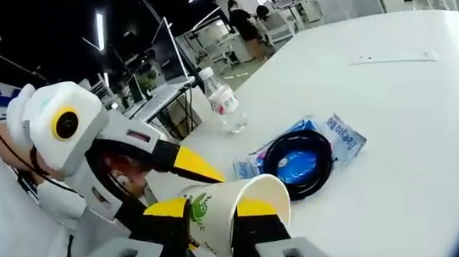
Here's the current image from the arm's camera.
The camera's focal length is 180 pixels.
Q1. If y counts upward from the bottom of the image, does min(y of the bottle @ (225, 106), y of the paper cup) equal the y of the bottle @ (225, 106)?
1: no
2: yes
A1. 1

Q2. If this were one lens of a stereo pair, which would show the smaller disparity between left and right images: the bottle @ (225, 106) or the paper cup?
1: the paper cup
2: the bottle
A2. 2

Q3. Would the bottle @ (225, 106) need a longer hook than the paper cup to pull it in to the camera?
1: no
2: yes
A3. 2

Q4. If this photo were rotated 180 degrees, which would then sit nearer the top edge, the paper cup or the bottle @ (225, 106)?
1: the bottle
2: the paper cup
A4. 2

